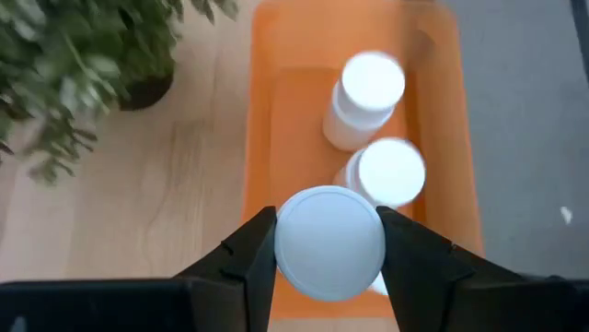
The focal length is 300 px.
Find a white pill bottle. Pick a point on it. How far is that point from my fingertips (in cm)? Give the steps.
Where the fingertips would meet: at (325, 219), depth ≈ 10.9 cm
White pill bottle: at (329, 242), depth ≈ 9.4 cm
Forward = object depth - fingertip depth = 9.4 - 10.9 = -1.5 cm
Right of the fingertips ≈ 0.0 cm
Down from the fingertips ≈ 0.5 cm
Distance = √(forward² + right² + down²) = √((-1.5)² + 0.0² + 0.5²) = 1.6 cm
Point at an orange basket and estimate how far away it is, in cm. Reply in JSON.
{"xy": [262, 138], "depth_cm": 22.7}
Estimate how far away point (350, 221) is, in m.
0.095
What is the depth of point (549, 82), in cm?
117.6
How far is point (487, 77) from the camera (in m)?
1.163
